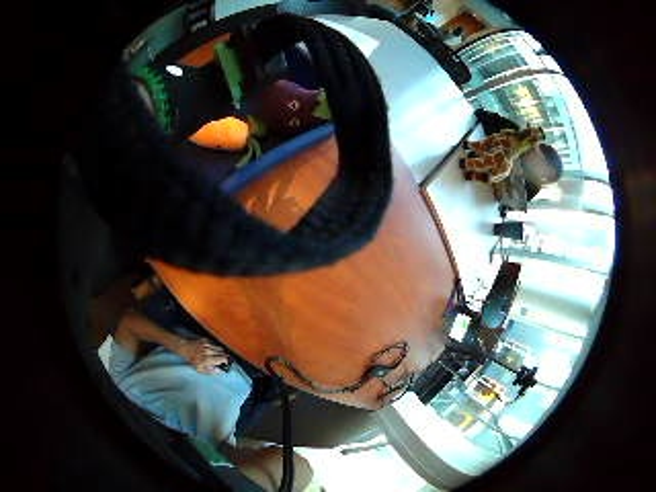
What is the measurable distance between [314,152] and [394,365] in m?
0.65

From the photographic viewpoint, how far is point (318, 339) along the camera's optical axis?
1.013ft

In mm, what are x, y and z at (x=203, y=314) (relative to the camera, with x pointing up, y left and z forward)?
(-155, 257, 228)

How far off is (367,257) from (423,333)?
389mm

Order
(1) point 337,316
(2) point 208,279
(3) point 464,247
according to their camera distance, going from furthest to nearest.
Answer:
(3) point 464,247
(1) point 337,316
(2) point 208,279

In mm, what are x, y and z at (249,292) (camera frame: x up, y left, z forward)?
(-104, 157, 259)

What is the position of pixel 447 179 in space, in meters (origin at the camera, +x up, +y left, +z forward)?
(0.180, -0.357, 0.393)

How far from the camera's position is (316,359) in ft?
1.02

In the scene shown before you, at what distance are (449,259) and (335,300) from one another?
0.42 metres

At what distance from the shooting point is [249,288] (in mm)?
258

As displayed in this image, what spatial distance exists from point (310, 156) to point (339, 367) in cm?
51.0

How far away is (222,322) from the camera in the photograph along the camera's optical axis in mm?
241

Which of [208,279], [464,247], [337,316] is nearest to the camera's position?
[208,279]

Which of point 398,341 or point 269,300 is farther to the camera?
point 398,341

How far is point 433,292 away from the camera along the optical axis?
42.8 cm

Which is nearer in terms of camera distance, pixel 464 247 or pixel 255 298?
pixel 255 298

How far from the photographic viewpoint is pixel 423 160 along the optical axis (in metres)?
0.37

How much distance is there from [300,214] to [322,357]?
340 millimetres

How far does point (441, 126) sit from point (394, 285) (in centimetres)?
58.7

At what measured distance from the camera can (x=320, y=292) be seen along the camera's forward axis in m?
0.30

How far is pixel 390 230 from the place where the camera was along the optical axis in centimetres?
34.7

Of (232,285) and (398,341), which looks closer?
(232,285)

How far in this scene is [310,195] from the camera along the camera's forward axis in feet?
0.92
